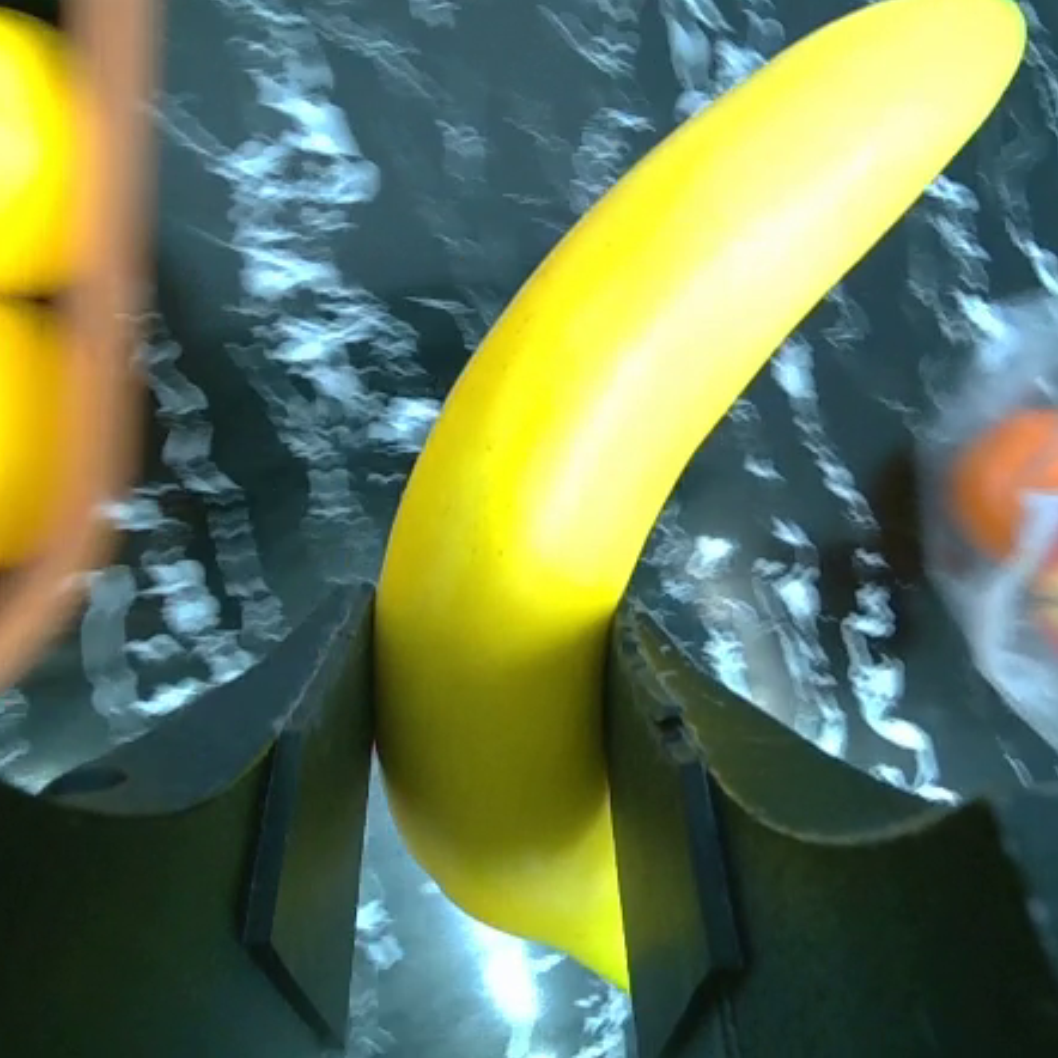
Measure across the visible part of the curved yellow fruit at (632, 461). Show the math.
True size ≈ 13.5 cm
Edge pixels: (448, 893), (816, 32)
Size in pixels = sqrt((816 - 448)^2 + (893 - 32)^2) = 936 px
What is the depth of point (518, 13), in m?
0.44
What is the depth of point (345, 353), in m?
0.40
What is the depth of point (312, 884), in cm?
9.4
